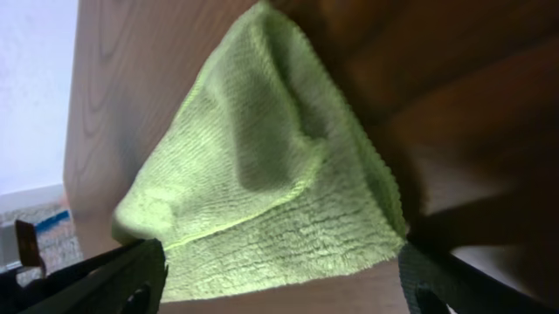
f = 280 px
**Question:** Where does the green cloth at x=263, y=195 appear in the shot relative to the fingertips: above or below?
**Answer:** Above.

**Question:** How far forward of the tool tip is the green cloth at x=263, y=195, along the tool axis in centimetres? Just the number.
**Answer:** 3.0

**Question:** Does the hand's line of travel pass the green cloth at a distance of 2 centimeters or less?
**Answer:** Yep.

